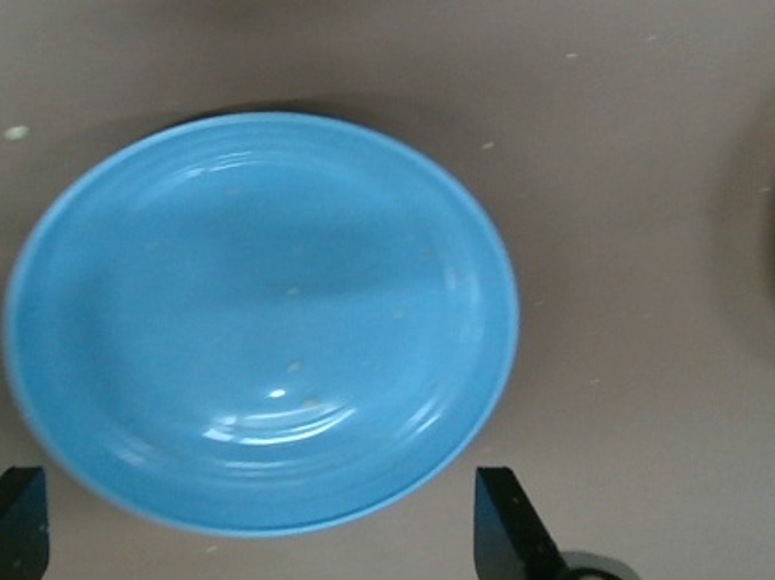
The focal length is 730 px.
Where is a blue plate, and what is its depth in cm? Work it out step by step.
Pixel: (261, 322)
Edge pixels: (4, 324), (517, 324)
Span in the image = 517 - 4 = 513 px
Physical span ≈ 19.9 cm
Depth = focal length * physical span / span in the image = 730 * 19.9 / 513 = 28.3 cm
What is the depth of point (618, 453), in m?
0.362
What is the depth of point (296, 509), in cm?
33.5
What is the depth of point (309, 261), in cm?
29.5
